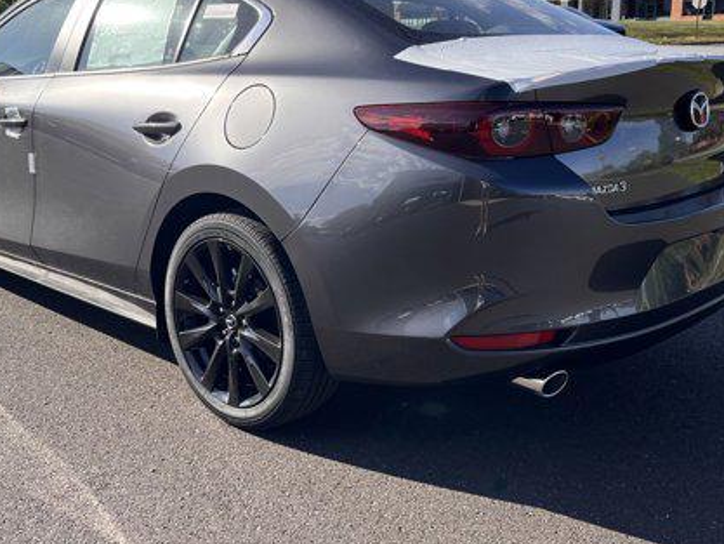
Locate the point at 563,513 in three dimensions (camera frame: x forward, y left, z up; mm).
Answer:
(2777, -585, -702)

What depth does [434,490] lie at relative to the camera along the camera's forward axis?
9.52 ft

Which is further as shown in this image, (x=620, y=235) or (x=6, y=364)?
(x=6, y=364)

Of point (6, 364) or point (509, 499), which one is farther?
point (6, 364)

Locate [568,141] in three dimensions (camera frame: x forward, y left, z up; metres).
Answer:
(2.61, -0.57, 0.36)

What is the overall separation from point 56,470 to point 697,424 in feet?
7.13

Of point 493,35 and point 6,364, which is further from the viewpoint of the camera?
point 6,364

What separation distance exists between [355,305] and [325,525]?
640mm

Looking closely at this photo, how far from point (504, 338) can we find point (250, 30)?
1.39 metres

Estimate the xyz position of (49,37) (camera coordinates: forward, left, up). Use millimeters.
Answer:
(4020, 1378, 1034)

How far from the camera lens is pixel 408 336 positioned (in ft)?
8.90

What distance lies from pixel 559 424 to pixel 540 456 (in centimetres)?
25

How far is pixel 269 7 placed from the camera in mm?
3176

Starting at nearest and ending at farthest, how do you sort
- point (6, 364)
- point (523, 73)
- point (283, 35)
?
point (523, 73)
point (283, 35)
point (6, 364)

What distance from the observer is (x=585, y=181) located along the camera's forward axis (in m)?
2.60

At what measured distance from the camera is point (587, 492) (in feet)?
9.46

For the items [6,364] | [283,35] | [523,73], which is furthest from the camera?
[6,364]

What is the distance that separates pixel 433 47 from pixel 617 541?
1529mm

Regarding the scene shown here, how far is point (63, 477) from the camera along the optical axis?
116 inches

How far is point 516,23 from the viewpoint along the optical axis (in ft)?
11.2

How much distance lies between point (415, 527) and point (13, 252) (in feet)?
8.03

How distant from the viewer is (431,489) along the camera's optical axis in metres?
2.91

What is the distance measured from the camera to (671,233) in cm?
281
